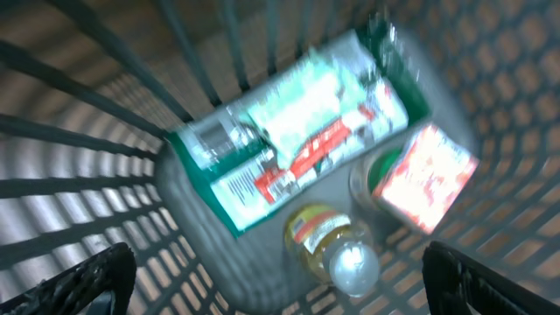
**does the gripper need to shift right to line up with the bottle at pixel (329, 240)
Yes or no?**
yes

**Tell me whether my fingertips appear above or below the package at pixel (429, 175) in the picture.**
below

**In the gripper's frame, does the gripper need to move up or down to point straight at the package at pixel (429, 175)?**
down

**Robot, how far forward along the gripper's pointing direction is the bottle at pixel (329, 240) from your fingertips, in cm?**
7.7 cm

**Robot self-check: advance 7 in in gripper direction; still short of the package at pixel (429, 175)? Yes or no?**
no

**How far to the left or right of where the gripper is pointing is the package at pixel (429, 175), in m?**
right by 0.122 m

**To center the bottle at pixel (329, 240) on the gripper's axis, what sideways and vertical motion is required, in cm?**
right by 3.3 cm, down by 6.2 cm

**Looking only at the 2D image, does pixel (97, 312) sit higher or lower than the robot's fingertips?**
lower

